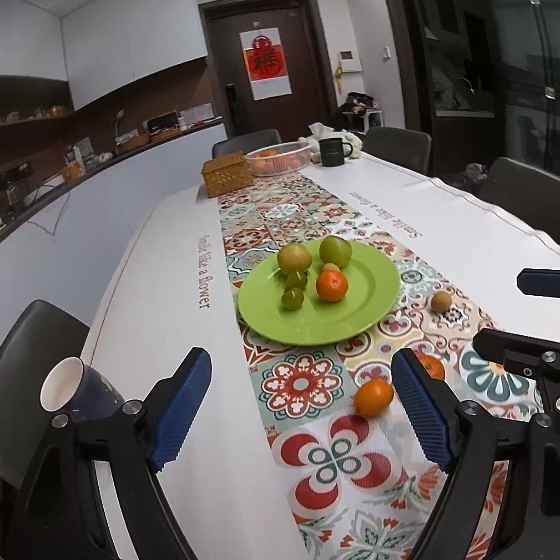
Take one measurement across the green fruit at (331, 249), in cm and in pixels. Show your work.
Actual size ≈ 4.7 cm
Edges: (319, 246), (350, 256)
Apparent size = √((350 - 319)² + (256 - 246)²) = 33 px
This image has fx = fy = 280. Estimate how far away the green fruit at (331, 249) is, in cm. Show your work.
Distance = focal length · actual size / apparent size = 280 · 4.7 / 33 = 39.9 cm
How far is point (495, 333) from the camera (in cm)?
11.3
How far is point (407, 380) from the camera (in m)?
0.10
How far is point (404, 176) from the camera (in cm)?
75.1
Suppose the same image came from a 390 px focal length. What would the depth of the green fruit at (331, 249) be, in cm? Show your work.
Distance = focal length · actual size / apparent size = 390 · 4.7 / 33 = 55.5 cm
